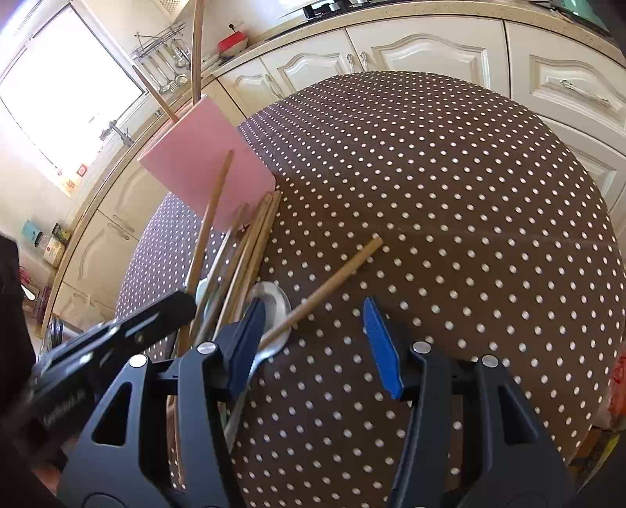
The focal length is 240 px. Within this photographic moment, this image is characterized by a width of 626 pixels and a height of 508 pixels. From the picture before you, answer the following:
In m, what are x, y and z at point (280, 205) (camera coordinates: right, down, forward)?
(-0.029, -0.030, 0.202)

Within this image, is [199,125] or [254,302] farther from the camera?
[199,125]

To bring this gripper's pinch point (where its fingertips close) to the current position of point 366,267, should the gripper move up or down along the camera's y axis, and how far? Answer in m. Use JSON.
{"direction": "up", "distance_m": 0.021}

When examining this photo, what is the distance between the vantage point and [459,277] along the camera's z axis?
0.110 m

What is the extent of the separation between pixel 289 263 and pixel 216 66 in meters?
1.655

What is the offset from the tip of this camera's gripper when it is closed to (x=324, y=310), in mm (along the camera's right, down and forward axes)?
(5, 4, 6)

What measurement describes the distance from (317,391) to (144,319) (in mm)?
96

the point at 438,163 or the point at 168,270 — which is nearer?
the point at 438,163

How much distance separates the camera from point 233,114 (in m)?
1.093

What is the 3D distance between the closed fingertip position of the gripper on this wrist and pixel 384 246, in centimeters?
5.4

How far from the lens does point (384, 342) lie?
0.082 m

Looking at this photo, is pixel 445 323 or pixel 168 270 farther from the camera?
pixel 168 270

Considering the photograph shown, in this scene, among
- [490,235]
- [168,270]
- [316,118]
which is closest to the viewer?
[490,235]

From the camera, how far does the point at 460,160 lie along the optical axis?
14.6 cm

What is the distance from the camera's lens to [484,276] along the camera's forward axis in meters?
0.103

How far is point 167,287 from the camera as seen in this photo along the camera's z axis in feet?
0.716

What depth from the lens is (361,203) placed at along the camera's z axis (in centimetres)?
16.4

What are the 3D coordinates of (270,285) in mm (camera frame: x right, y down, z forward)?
(-30, 29, 158)

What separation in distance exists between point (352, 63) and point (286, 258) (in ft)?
2.133

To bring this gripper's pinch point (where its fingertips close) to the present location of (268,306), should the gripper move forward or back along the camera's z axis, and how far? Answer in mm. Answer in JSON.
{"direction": "forward", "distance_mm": 20}

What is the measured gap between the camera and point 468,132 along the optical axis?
0.154 m

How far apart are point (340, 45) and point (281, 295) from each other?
680mm

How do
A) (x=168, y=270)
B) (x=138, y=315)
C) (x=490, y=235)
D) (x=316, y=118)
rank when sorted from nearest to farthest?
(x=138, y=315) < (x=490, y=235) < (x=168, y=270) < (x=316, y=118)

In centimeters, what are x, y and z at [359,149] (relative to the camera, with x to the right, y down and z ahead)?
(3.9, -7.9, 19.6)

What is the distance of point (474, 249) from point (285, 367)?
0.415ft

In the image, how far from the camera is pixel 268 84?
32.42 inches

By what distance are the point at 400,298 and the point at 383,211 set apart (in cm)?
6.0
